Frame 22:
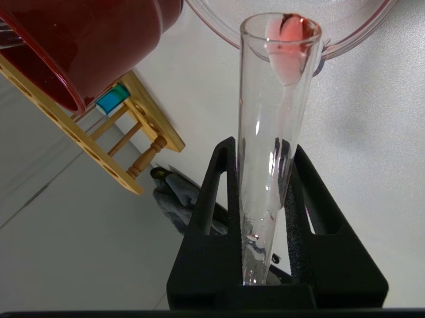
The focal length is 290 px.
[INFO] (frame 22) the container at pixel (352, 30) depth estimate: 12.2cm
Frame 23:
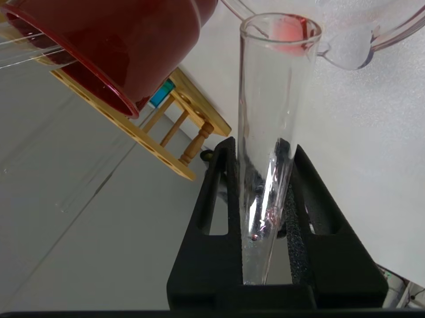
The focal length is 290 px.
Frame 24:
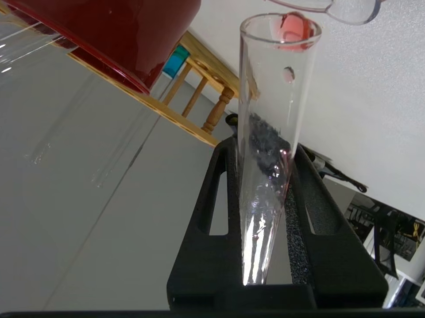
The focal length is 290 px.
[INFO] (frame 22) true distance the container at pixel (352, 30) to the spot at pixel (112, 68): 12.1cm
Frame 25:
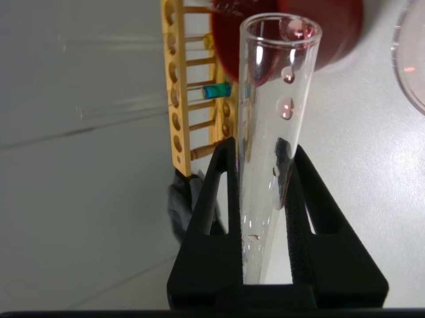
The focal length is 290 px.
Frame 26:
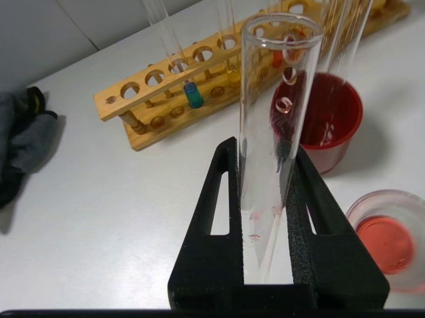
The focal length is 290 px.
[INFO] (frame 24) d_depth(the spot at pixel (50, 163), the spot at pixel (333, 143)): 10.4cm
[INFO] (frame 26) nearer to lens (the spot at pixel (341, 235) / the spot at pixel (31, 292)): the spot at pixel (341, 235)
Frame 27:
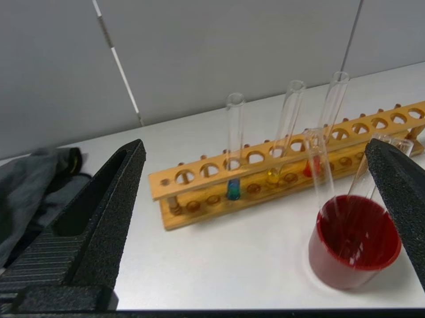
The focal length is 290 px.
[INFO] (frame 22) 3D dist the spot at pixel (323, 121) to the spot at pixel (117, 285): 62.8cm
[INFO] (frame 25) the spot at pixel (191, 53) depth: 44.6cm
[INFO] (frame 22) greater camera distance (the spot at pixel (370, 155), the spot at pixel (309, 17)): the spot at pixel (370, 155)
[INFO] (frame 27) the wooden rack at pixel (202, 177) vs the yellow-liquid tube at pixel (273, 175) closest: the wooden rack
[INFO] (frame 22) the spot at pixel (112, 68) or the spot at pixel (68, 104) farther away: the spot at pixel (68, 104)
